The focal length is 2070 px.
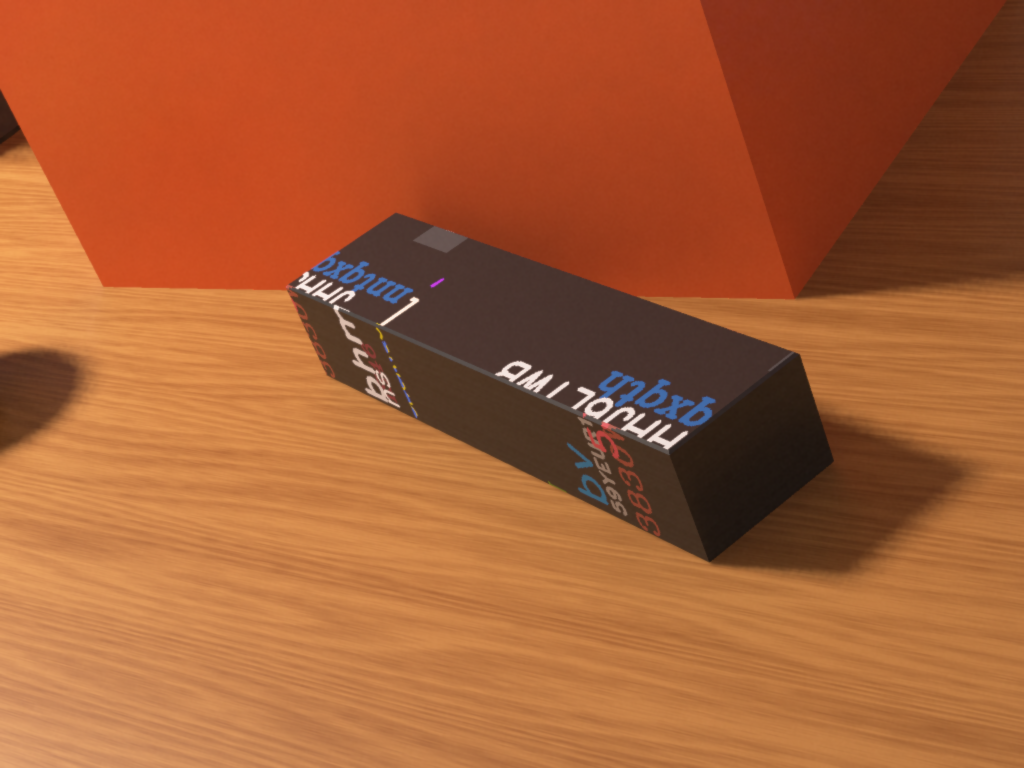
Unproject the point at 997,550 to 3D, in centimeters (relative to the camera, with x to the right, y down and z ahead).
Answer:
(11.6, 4.0, 49.4)

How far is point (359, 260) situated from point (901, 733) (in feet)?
0.875

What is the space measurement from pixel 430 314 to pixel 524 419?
58 millimetres

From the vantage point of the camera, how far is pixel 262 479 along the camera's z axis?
25.06 inches

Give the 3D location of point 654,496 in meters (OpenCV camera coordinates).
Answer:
(0.036, 0.029, 0.529)

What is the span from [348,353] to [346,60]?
9.3 centimetres

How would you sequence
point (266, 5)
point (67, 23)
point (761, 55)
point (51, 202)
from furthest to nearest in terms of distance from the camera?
point (51, 202) → point (67, 23) → point (266, 5) → point (761, 55)

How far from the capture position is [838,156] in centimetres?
63.7

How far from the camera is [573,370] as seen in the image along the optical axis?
0.555m

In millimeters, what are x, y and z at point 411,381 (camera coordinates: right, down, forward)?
(-30, -1, 618)

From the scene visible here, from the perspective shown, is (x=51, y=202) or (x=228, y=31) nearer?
(x=228, y=31)

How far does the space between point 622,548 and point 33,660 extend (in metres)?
0.179

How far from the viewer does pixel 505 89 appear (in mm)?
625

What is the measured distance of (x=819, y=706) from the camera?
1.544 ft

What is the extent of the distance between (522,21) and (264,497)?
0.533 ft

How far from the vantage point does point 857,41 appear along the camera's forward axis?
2.113 ft

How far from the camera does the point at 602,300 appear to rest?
581mm

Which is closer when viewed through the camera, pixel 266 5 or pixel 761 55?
pixel 761 55

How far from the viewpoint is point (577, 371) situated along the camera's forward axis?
55.4 centimetres

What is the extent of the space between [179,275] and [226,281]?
2.3 centimetres

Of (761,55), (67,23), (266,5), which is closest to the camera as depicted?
(761,55)

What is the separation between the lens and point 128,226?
2.504 ft

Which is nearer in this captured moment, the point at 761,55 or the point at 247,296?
the point at 761,55
